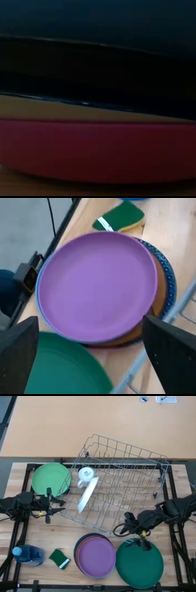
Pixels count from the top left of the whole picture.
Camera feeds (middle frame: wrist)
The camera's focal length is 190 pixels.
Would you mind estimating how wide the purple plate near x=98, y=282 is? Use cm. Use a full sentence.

In reality, the purple plate near x=98, y=282 is 20.3 centimetres wide.

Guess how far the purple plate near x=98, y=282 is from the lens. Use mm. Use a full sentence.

From the viewpoint of this photo, the purple plate near x=98, y=282 is 334 millimetres away.

